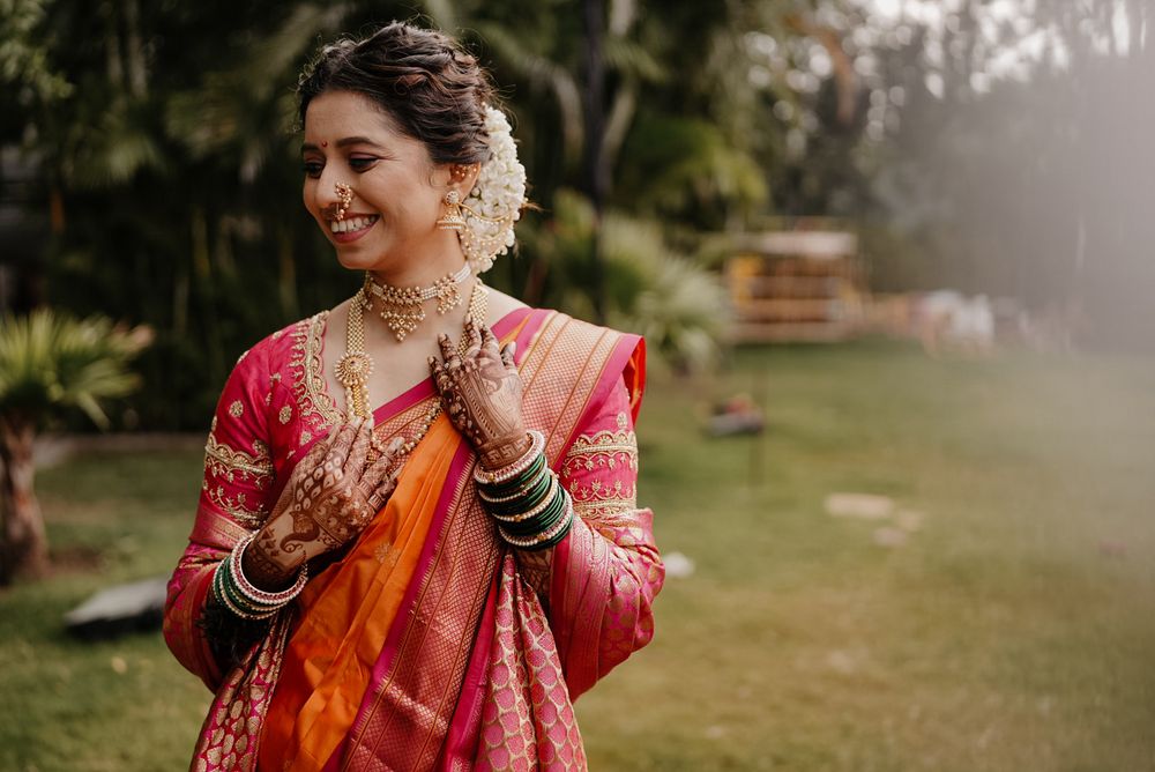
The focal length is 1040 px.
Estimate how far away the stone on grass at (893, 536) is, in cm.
675.0
